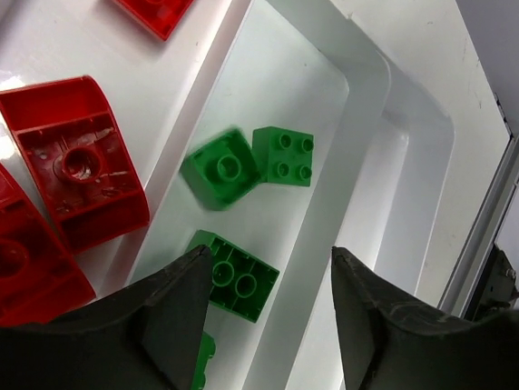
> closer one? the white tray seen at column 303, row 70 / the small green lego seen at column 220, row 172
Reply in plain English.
Weighing the white tray seen at column 303, row 70 against the small green lego seen at column 220, row 172 for camera distance, the nearer is the small green lego.
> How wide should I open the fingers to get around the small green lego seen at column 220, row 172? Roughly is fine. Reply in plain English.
The estimated width of the small green lego seen at column 220, row 172 is 0.04 m.
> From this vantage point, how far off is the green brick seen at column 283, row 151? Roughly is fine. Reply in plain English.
The depth of the green brick seen at column 283, row 151 is 0.20 m.
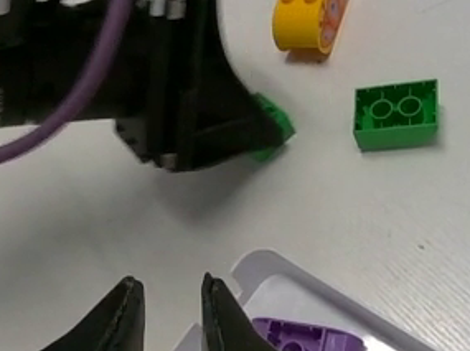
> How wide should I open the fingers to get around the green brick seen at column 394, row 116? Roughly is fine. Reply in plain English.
The estimated width of the green brick seen at column 394, row 116 is 0.05 m.
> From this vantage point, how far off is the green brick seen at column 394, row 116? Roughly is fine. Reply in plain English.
The depth of the green brick seen at column 394, row 116 is 0.38 m.
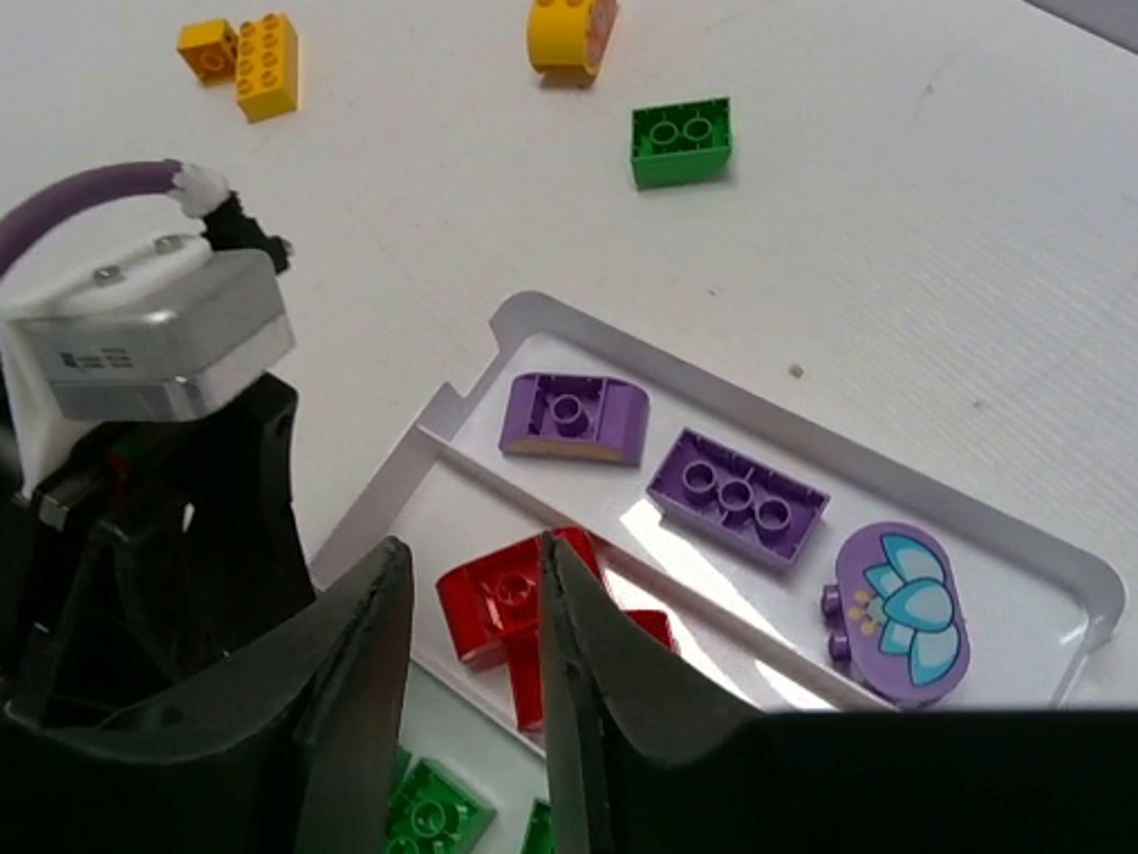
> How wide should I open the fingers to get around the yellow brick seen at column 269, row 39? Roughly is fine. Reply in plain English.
The estimated width of the yellow brick seen at column 269, row 39 is 0.04 m.
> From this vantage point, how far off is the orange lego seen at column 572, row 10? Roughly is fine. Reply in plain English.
The depth of the orange lego seen at column 572, row 10 is 0.45 m.
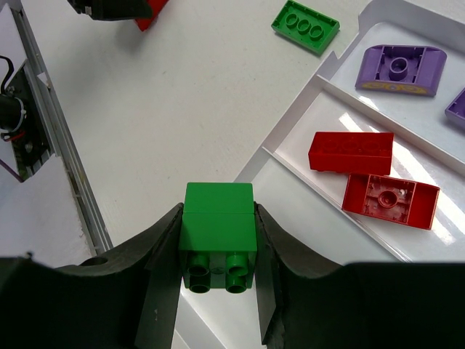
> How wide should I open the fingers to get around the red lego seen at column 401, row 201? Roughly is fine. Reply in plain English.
The estimated width of the red lego seen at column 401, row 201 is 0.03 m.
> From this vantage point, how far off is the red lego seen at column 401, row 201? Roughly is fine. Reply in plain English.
The depth of the red lego seen at column 401, row 201 is 0.21 m.
